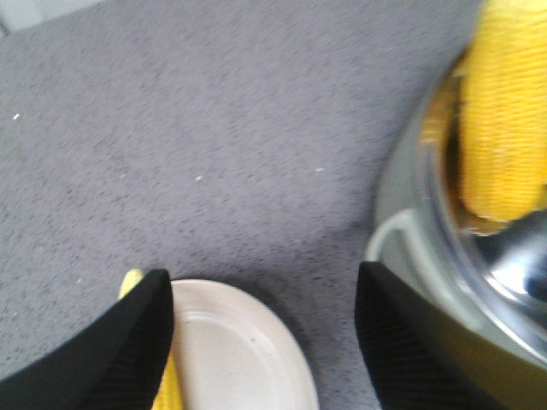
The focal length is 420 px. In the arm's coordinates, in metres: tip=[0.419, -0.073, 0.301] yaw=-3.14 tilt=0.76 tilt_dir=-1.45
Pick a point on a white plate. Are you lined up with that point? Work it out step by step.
White plate: at (240, 360)
Where the gripper would land if lowered straight down: (288, 329)
Gap right in the picture: about -0.037 m
Gap up in the picture: about -0.022 m
Picture right, in the arm's axes = (cos(yaw), sin(yaw)) = (cos(-3.14), sin(-3.14)) = (-1.000, -0.002)
Picture up, in the arm's axes = (-sin(yaw), cos(yaw)) = (0.002, -1.000)
Move = gap right * picture right + gap up * picture up = -0.037 * (-1.000, -0.002) + (-0.022) * (0.002, -1.000) = (0.037, 0.022) m
Goal = tip + move = (0.419, -0.073) + (0.037, 0.022) = (0.456, -0.051) m
Distance to move = sqrt(0.037^2 + 0.022^2) = 0.043 m
Lined up (within 0.02 m)? 0.043 >= 0.02, so no
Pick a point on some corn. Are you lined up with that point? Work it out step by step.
Corn: at (504, 84)
Where the gripper would land if lowered straight down: (288, 329)
Gap right in the picture: about 0.115 m
Gap up in the picture: about 0.111 m
Picture right, in the arm's axes = (cos(yaw), sin(yaw)) = (cos(-3.14), sin(-3.14)) = (-1.000, -0.002)
Picture up, in the arm's axes = (-sin(yaw), cos(yaw)) = (0.002, -1.000)
Move = gap right * picture right + gap up * picture up = 0.115 * (-1.000, -0.002) + 0.111 * (0.002, -1.000) = (-0.115, -0.111) m
Goal = tip + move = (0.419, -0.073) + (-0.115, -0.111) = (0.304, -0.184) m
Distance to move = sqrt((-0.115)^2 + (-0.111)^2) = 0.160 m
Lined up (within 0.02 m)? 0.160 >= 0.02, so no
